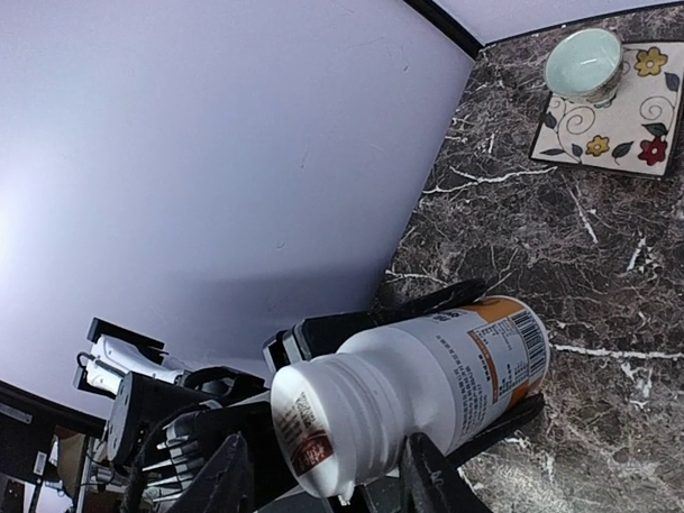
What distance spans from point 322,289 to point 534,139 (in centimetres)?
44.3

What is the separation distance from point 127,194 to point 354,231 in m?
0.405

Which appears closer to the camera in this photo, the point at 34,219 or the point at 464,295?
the point at 464,295

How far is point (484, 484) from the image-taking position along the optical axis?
36.6 centimetres

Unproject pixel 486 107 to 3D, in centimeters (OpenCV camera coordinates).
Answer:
(26.1, -26.6, 62.3)

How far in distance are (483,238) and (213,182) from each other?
42.6cm

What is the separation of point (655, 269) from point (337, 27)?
63.4 centimetres

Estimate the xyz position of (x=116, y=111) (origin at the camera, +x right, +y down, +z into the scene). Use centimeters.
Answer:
(-35.3, -22.9, 50.3)

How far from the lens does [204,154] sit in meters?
0.578

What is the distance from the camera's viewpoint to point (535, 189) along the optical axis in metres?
0.477

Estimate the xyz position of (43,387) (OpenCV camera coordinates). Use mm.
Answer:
(-530, 236, 514)

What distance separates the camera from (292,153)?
64.0 centimetres

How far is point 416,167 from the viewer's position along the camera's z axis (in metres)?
0.747

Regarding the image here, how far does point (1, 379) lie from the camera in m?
0.474

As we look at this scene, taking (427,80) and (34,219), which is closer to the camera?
(34,219)

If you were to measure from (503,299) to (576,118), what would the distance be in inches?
17.01

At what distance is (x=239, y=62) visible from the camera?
1.872ft

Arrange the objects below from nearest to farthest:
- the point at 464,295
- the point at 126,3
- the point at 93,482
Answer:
1. the point at 464,295
2. the point at 126,3
3. the point at 93,482

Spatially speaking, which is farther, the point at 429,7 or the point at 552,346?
the point at 429,7

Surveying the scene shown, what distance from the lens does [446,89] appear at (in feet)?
2.449

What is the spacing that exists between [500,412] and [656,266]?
32.3 cm

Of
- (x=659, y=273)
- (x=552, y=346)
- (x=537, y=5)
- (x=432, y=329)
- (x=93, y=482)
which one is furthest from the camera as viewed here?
(x=93, y=482)

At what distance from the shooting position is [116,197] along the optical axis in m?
0.530
